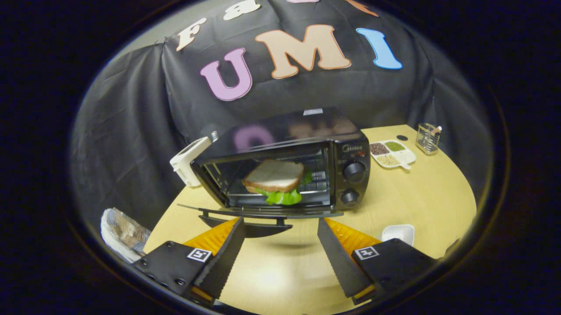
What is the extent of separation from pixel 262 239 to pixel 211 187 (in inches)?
7.26

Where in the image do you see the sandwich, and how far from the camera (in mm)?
(275, 177), 284 mm

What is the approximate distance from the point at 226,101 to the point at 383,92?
77.5 cm

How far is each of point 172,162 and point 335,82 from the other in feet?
2.535

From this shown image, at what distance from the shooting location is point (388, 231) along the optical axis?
179 millimetres

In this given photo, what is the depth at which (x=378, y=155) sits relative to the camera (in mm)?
409

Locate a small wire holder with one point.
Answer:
(427, 138)

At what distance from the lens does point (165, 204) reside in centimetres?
69.3

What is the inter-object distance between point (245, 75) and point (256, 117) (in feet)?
0.826

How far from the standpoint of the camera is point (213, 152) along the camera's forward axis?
264 millimetres

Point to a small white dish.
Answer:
[399,232]

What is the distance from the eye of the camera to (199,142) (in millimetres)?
580

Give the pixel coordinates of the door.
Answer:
[263, 213]

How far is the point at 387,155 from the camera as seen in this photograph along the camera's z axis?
0.393m

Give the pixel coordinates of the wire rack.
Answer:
(317, 183)

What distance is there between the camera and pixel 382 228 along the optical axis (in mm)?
219

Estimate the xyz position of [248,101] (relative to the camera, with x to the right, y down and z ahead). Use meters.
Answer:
(-0.170, -0.345, 0.620)

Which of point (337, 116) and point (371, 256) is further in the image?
point (337, 116)

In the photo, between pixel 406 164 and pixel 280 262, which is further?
pixel 406 164

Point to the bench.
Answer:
(420, 205)

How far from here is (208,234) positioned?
9.7cm

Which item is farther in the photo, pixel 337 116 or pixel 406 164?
pixel 406 164

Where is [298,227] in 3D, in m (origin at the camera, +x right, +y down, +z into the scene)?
(0.034, 0.168, 0.297)
